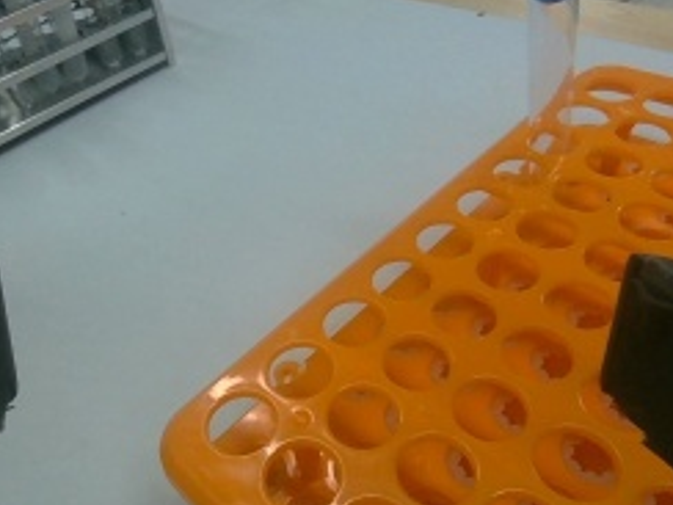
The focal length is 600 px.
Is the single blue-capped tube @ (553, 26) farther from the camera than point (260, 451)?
yes
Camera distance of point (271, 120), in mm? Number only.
357
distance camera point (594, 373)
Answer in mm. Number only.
161
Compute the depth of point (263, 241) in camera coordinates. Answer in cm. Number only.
28.0
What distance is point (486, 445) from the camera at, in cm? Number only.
14.7
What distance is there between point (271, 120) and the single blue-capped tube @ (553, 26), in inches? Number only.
7.6
